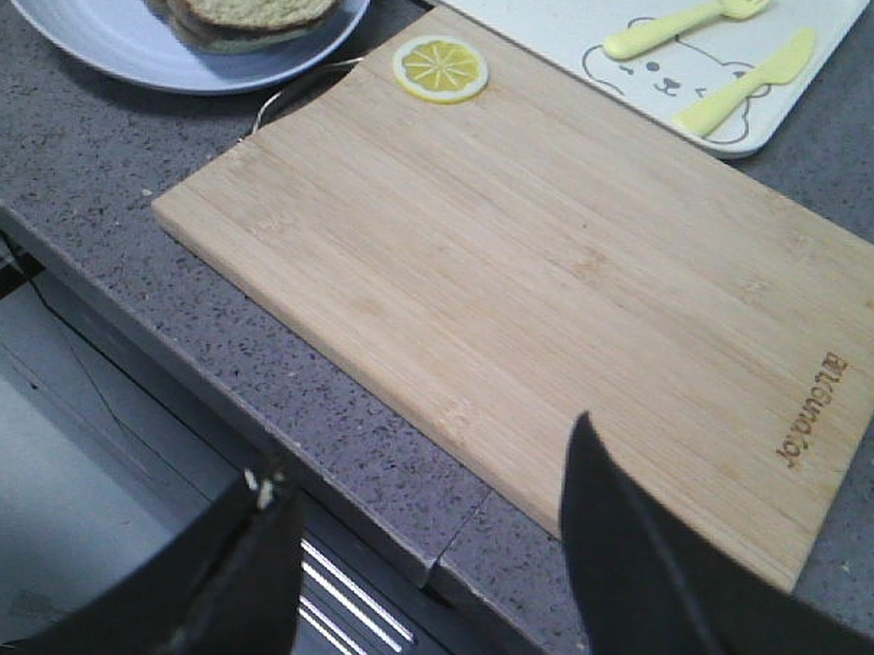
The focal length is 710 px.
I need to point straight at the plate near column 95, row 20. How much left/right, how much up/down, in cm? Count right and down as positive.
(-20.4, -8.3)
Could you estimate how far the bread near column 218, row 16 is from the fingertips of the gripper, in cm?
39.4
Distance the end effector must still advance to come level with the plate near column 95, row 20, in cm?
38.2
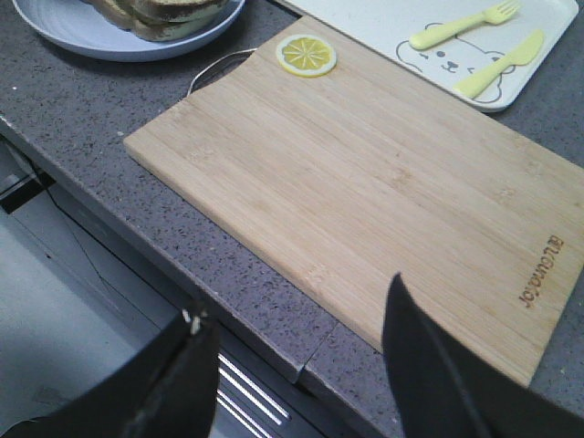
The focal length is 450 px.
I need to point straight at the bread near column 151, row 27. How much left/right, how much up/down, in cm? Count right and down as positive.
(-13.5, -8.1)
Distance the end effector must still advance to come level with the bread near column 151, row 27, in cm?
35.8
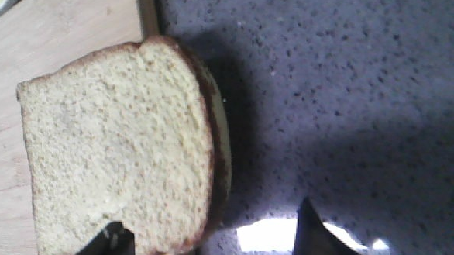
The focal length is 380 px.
I need to point straight at the bread. How much left/right, how much up/down, in cm? Positive means right and down.
(-4.3, -0.8)
Distance the end effector must still advance to come level with the bread, in cm?
8.5
